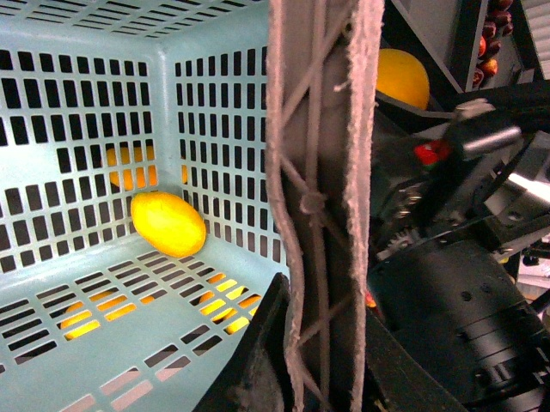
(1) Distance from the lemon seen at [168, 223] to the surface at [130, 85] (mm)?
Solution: ~127 millimetres
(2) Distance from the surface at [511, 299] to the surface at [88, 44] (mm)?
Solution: ~321 millimetres
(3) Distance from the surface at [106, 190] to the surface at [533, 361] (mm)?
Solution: ~321 millimetres
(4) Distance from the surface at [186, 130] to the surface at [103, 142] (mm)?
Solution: ~73 millimetres
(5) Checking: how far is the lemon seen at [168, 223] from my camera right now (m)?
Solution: ~0.316 metres
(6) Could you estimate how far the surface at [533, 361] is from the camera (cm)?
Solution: ~12.5 centimetres
